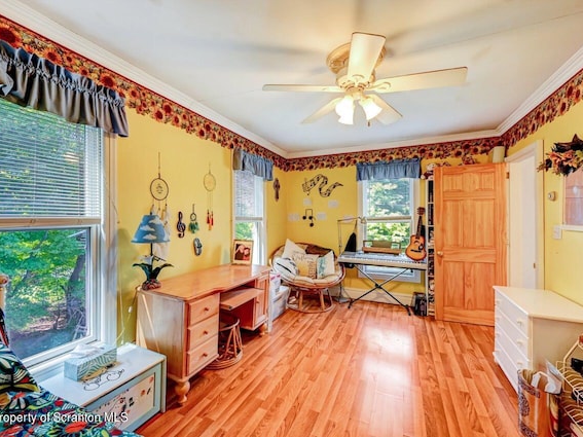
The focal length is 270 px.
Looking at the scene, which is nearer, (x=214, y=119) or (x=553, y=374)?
(x=553, y=374)

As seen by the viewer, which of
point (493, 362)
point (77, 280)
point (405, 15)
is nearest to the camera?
point (405, 15)

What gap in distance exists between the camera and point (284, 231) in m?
4.65

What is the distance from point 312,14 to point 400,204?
3.13m

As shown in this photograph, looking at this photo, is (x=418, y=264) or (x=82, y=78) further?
(x=418, y=264)

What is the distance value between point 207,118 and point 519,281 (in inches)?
154

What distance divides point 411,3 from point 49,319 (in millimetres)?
2833

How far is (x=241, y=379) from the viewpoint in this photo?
2.14 metres

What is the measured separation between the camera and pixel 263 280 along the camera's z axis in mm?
2927

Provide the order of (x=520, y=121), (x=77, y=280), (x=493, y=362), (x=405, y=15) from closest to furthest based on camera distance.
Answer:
1. (x=405, y=15)
2. (x=77, y=280)
3. (x=493, y=362)
4. (x=520, y=121)

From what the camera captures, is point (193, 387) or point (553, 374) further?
point (193, 387)

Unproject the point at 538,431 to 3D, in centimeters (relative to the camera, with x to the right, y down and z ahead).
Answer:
(138, 120, 158)

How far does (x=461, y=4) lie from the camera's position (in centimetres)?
144

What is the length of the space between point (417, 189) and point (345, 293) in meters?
1.90

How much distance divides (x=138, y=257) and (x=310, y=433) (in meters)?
1.74

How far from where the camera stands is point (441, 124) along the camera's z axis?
3.31 m

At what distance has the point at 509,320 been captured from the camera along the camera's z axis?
2242mm

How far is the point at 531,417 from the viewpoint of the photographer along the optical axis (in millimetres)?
1623

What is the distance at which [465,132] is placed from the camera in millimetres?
3610

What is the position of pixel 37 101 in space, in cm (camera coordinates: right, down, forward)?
(-142, -66, 142)

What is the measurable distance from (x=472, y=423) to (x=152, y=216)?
8.33ft

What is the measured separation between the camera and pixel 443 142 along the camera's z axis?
3.79 metres

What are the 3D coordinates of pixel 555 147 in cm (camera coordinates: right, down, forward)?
(203, -55, 217)
